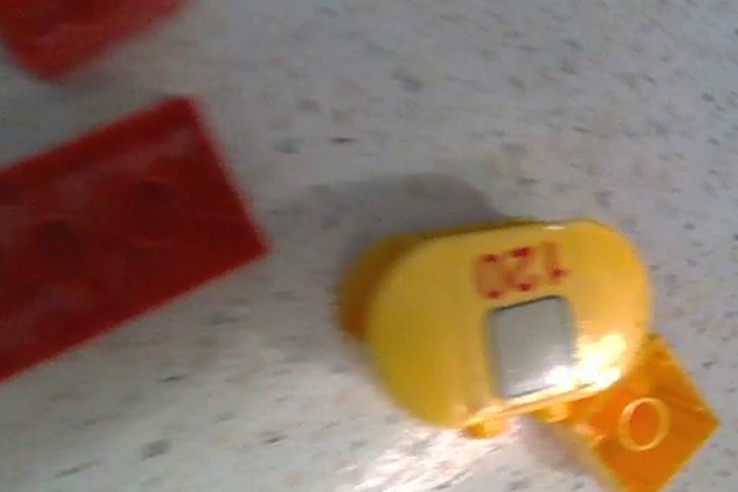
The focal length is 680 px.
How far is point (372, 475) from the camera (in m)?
0.162
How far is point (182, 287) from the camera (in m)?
0.123
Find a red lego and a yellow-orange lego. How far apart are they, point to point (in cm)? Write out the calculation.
Red lego: at (49, 250), depth ~ 11.4 cm
Yellow-orange lego: at (491, 323), depth ~ 13.4 cm
Offset in the image plane ~ 7.7 cm
Depth offset = 13.4 - 11.4 = 2.0 cm
Total distance = sqrt(offset in the image plane**2 + depth offset**2) = sqrt(7.7**2 + 2.0**2) = 8.0 cm
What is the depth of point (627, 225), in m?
0.180
